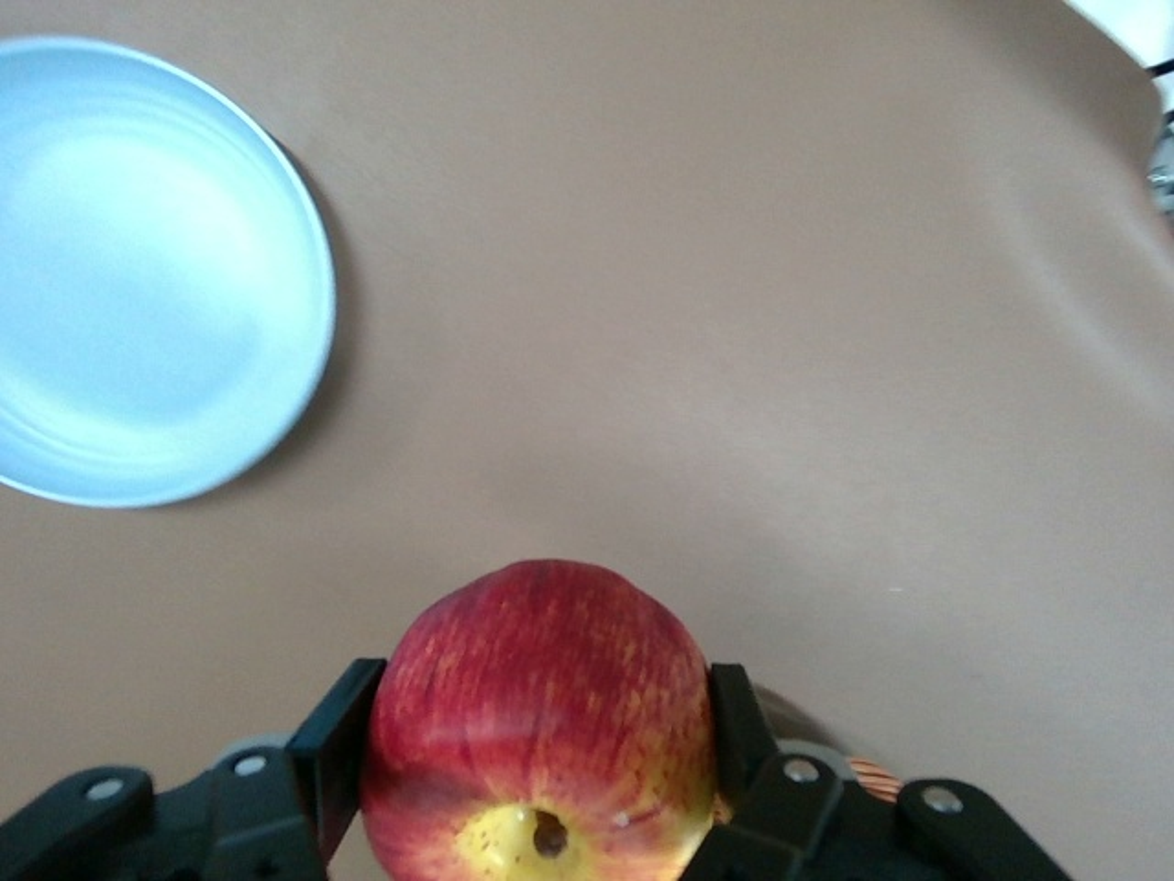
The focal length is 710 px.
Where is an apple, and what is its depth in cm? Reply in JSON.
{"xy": [540, 735], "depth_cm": 11.7}
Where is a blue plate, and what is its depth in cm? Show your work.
Position in the image: (169, 274)
Edge pixels: (166, 63), (166, 501)
Size in pixels = 501 - 63 = 438 px
Actual size ≈ 19.1 cm
Distance from the camera = focal length * actual size / size in pixels = 710 * 19.1 / 438 = 31.0 cm
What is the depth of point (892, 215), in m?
0.377
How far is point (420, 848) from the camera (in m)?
0.126
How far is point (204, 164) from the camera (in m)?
0.320
